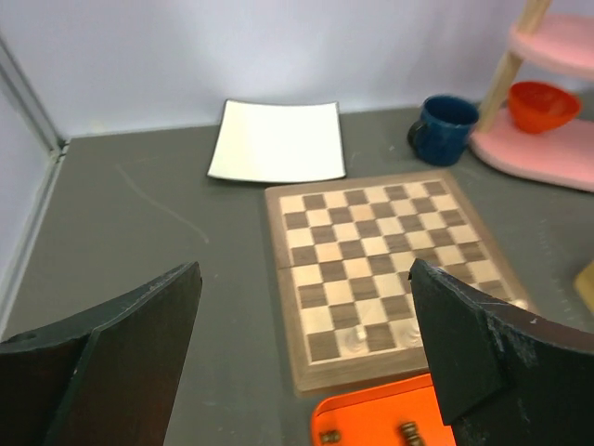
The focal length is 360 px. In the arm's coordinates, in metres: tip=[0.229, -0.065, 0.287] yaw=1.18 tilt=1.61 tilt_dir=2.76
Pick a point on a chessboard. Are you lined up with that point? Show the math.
Chessboard: at (349, 237)
Where the gripper would land if lowered straight down: (297, 433)
Error right in the picture ≈ 0.062 m
Error up in the picture ≈ 0.223 m
Picture right, in the arm's axes = (cos(yaw), sin(yaw)) = (cos(1.18), sin(1.18)) = (0.381, 0.925)
Picture up, in the arm's axes = (-sin(yaw), cos(yaw)) = (-0.925, 0.381)
Move = error right * picture right + error up * picture up = 0.062 * (0.381, 0.925) + 0.223 * (-0.925, 0.381) = (-0.183, 0.142) m
Target = tip + move = (0.229, -0.065) + (-0.183, 0.142) = (0.046, 0.077) m
Length of the move = sqrt((-0.183)^2 + 0.142^2) = 0.232 m
Lined up (within 0.02 m)? 0.232 >= 0.02, so no
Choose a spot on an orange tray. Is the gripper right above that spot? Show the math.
Orange tray: at (368, 415)
Where the gripper would land if lowered straight down: (297, 433)
Error right in the picture ≈ 0.069 m
Error up in the picture ≈ 0.016 m
Picture right, in the arm's axes = (cos(yaw), sin(yaw)) = (cos(1.18), sin(1.18)) = (0.381, 0.925)
Picture up, in the arm's axes = (-sin(yaw), cos(yaw)) = (-0.925, 0.381)
Move = error right * picture right + error up * picture up = 0.069 * (0.381, 0.925) + 0.016 * (-0.925, 0.381) = (0.011, 0.070) m
Target = tip + move = (0.229, -0.065) + (0.011, 0.070) = (0.240, 0.005) m
Length of the move = sqrt(0.011^2 + 0.070^2) = 0.071 m
Lined up (within 0.02 m)? 0.071 >= 0.02, so no
